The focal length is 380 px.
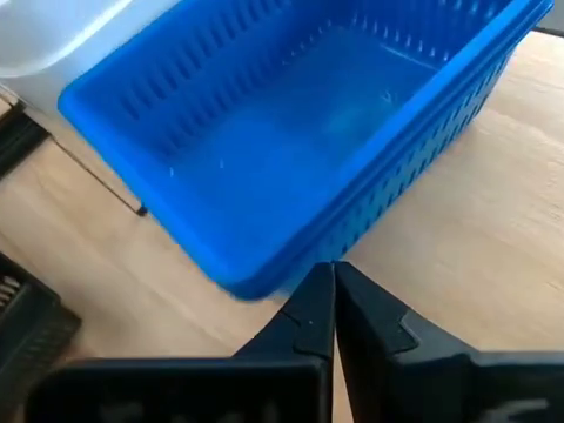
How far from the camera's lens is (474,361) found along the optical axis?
3.7cm

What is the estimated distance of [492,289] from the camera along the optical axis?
0.907 feet

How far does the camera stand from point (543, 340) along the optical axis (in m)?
0.252

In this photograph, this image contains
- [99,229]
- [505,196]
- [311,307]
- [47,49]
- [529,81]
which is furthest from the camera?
[99,229]

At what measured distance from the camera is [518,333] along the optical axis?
0.846ft

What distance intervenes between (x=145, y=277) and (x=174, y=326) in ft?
0.197

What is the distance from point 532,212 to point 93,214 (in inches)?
16.74

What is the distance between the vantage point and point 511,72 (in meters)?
0.370

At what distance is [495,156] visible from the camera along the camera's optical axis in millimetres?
330

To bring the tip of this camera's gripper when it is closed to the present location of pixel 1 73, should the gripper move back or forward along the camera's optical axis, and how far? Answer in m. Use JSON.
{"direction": "forward", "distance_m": 0.044}

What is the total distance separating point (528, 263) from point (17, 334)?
44.9 cm

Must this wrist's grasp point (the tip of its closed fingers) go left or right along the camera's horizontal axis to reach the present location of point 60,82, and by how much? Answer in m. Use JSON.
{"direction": "left", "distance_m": 0.106}

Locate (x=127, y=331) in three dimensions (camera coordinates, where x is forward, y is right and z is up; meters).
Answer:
(0.341, -0.135, -0.106)

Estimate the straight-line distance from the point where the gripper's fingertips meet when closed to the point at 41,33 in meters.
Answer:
0.136

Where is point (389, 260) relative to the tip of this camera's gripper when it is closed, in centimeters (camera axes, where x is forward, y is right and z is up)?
(20.1, 7.2, -2.1)

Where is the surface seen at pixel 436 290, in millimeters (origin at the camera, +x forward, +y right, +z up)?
(288, 119, -61)

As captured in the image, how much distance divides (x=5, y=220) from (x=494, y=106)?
0.544m

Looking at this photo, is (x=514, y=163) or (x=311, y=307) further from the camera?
(x=514, y=163)

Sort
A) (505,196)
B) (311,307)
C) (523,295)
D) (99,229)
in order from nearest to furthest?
(311,307), (523,295), (505,196), (99,229)

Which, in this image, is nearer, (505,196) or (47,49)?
(47,49)

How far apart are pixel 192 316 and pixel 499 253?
0.257m

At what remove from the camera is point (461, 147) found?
0.344 metres

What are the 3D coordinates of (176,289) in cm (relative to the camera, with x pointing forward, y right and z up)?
(35.0, -9.4, -7.1)

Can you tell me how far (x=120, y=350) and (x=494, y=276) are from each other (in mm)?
312

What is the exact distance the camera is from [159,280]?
1.180 ft

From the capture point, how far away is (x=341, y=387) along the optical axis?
0.274 meters

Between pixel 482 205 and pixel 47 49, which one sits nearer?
pixel 47 49
